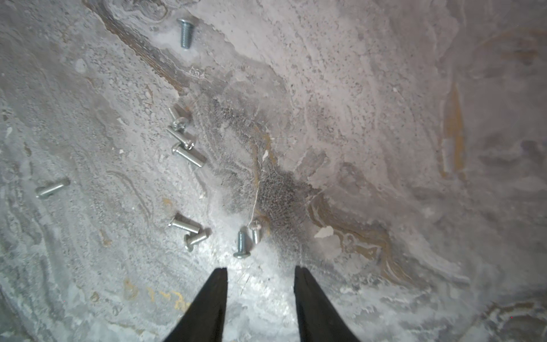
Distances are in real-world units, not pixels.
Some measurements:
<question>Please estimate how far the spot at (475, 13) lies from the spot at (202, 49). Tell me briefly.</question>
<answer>6.6 inches or so.</answer>
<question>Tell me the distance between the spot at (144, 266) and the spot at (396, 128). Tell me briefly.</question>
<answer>It comes to 7.9 inches.</answer>
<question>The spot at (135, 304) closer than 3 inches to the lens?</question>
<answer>No.</answer>
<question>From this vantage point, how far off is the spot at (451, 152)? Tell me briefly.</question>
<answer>Around 4.5 inches.</answer>
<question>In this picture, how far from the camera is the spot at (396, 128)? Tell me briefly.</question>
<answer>Close to 4.7 inches.</answer>
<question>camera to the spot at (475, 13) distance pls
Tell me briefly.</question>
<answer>It's roughly 4.4 inches from the lens.</answer>
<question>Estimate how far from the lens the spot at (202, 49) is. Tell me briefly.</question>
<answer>That's 5.3 inches.</answer>
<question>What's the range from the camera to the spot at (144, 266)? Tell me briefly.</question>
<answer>Estimated at 5.8 inches.</answer>
